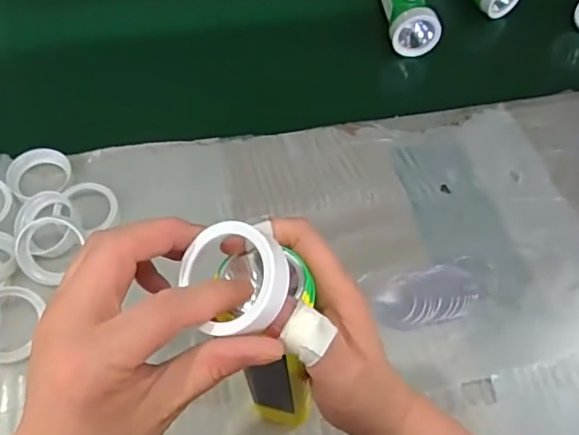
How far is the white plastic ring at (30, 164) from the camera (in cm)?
47.1
